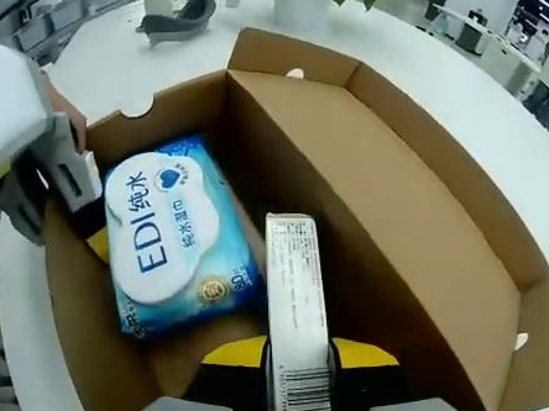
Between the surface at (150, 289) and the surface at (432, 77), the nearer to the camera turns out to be the surface at (150, 289).
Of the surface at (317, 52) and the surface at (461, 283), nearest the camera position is the surface at (461, 283).
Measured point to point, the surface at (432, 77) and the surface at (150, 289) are 584 mm apart.
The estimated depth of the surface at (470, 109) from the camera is 369 mm.
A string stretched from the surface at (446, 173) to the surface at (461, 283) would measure 123 mm.
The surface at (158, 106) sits 177 mm from the camera.
